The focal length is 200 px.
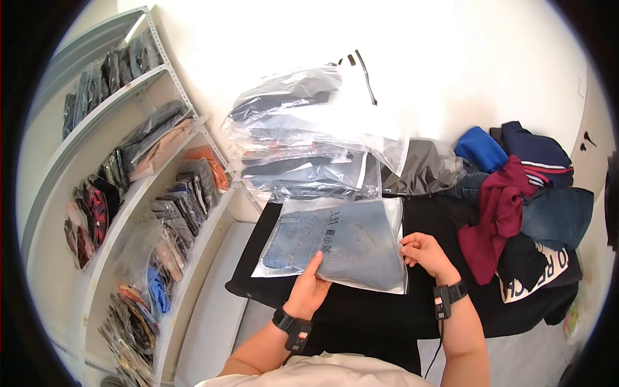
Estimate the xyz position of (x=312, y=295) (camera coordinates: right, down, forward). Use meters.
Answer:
(-0.014, 0.182, 0.354)

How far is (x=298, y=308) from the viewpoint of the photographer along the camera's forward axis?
0.331m

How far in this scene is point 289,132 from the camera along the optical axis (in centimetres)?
44.7

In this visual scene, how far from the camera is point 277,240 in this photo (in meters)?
0.489

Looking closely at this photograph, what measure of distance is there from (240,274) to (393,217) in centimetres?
44.3

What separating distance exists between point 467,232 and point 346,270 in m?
0.339

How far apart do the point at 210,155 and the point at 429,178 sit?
1002mm

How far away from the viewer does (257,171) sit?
554mm

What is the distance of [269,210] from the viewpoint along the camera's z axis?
0.626 m

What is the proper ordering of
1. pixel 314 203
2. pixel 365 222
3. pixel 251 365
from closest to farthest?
pixel 251 365
pixel 365 222
pixel 314 203

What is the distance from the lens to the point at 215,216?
91.4 centimetres

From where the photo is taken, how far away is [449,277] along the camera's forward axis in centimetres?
31.5

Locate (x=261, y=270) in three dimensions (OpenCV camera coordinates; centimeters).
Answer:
(-14.1, 16.7, 44.2)

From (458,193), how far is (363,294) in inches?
14.34

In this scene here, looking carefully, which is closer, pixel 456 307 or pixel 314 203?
pixel 456 307

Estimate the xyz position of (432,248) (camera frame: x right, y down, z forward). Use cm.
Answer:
(23.7, 10.1, 36.4)

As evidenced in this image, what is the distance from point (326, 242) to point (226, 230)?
4.234 ft

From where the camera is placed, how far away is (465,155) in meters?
0.532

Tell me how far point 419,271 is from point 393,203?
20.4cm

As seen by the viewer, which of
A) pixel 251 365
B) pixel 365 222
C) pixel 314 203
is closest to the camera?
pixel 251 365

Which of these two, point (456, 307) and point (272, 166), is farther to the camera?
point (272, 166)

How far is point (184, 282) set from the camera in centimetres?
67.4

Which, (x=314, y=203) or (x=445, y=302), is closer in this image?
(x=445, y=302)
